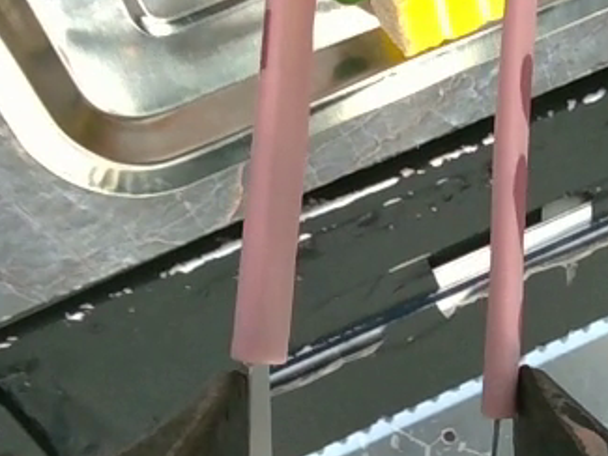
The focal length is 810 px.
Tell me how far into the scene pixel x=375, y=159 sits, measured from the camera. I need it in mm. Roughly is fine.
about 276 mm

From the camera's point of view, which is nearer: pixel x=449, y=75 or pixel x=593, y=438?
pixel x=593, y=438

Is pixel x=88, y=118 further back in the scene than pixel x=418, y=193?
no

